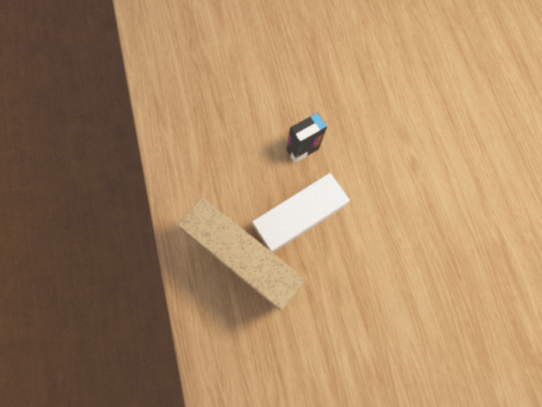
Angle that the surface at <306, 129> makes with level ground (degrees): 0°
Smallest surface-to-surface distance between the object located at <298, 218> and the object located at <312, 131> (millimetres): 35mm
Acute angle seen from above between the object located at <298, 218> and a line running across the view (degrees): 33°
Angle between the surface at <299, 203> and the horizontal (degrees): 0°
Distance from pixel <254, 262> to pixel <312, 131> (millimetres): 142mm
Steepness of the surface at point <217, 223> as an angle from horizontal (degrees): 0°
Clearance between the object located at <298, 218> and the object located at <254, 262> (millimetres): 7mm
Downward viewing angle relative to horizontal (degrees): 75°
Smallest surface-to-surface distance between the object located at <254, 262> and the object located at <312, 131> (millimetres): 103mm
